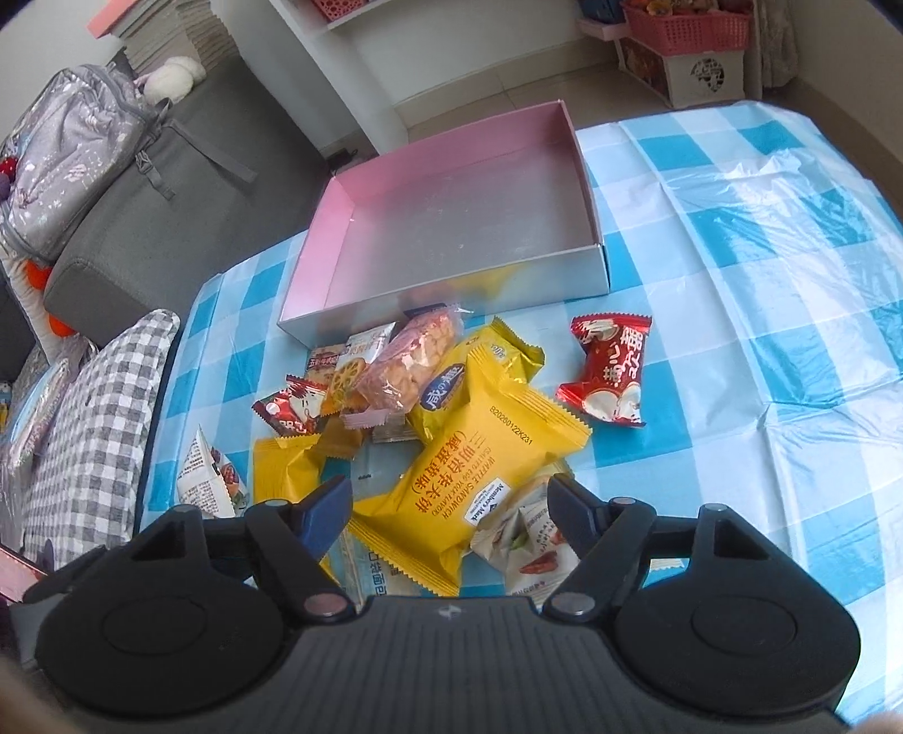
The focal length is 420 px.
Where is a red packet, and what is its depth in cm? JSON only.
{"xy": [607, 370], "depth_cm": 21.0}
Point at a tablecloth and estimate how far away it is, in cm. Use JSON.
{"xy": [762, 254], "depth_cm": 22.0}
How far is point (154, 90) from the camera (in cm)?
52.0
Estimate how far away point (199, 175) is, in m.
0.598
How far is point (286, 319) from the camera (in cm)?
32.8
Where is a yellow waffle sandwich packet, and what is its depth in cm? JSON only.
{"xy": [480, 469], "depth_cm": 18.3}
